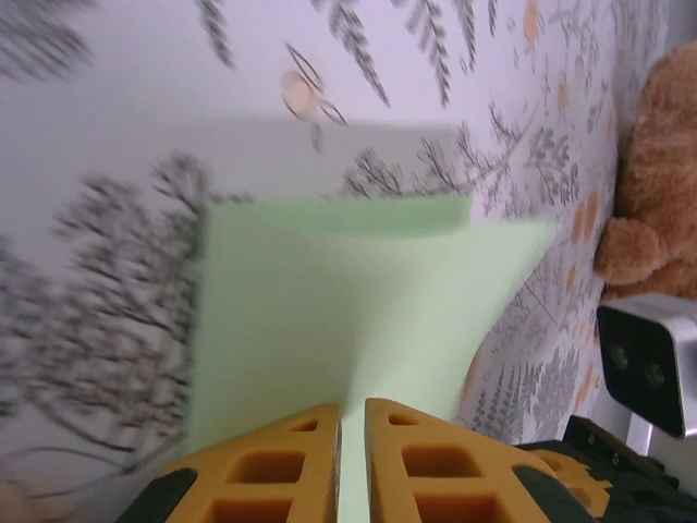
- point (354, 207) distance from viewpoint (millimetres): 96
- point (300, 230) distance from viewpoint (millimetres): 82
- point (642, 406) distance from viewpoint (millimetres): 158
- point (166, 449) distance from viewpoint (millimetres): 69
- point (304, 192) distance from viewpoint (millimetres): 83
